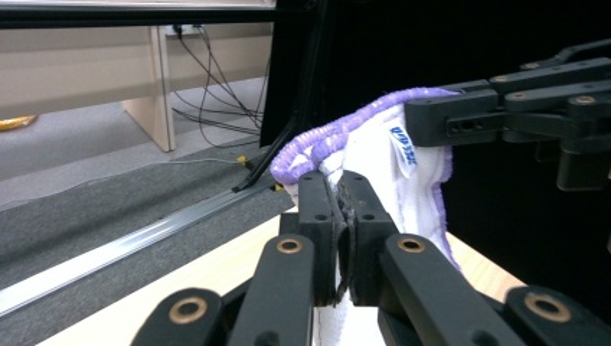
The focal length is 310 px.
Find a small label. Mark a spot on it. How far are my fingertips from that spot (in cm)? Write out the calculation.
Where the fingertips would meet: pixel (333, 190), depth ≈ 11.2 cm
Small label: pixel (404, 147), depth ≈ 14.7 cm
Forward = object depth - fingertip depth = 14.7 - 11.2 = 3.5 cm
Right of the fingertips ≈ 3.7 cm
Down from the fingertips ≈ -1.8 cm
Total distance = √(forward² + right² + down²) = √(3.5² + 3.7² + (-1.8)²) = 5.4 cm
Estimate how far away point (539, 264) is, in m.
0.901
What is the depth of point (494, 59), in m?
0.859
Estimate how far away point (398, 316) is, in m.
0.065
